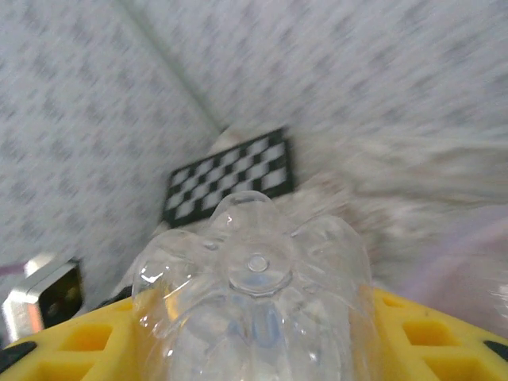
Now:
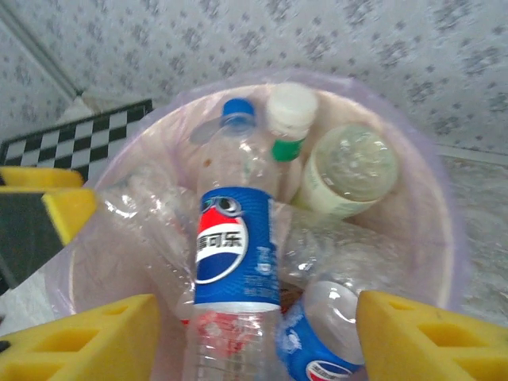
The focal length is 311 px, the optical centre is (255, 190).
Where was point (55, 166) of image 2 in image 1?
[211, 188]
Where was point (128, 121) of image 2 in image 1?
[269, 146]
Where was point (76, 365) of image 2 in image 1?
on the gripper
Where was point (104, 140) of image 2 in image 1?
[248, 164]
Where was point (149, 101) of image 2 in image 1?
[285, 127]
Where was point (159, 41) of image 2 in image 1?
[294, 73]
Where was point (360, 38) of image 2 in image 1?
out of view
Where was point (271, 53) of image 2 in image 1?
[406, 65]
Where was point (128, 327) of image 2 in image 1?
on the gripper
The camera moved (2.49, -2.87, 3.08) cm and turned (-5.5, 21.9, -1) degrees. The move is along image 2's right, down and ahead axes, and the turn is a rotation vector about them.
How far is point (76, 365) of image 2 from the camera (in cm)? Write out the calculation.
Match in image 1: it moves with the camera, so can't triangulate
Depth by eye ≈ 5.6 cm
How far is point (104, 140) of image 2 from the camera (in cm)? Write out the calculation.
Match in image 1: (248, 164)
Lens distortion: small
With the camera's turn undone = (248, 164) rotated by (5.5, -21.9, 1) degrees = (122, 128)
Parallax in x = 122 - 104 = 18 px
Pixels from centre = 122 - 255 = -133 px
Depth = (focal length · move right - pixels from centre · move ahead) / parallax = (311 · 2.49 - (-133) · 3.08) / 18 = (774.39 - (-409.64)) / 18 = 1184.03 / 18 = 65.8 cm
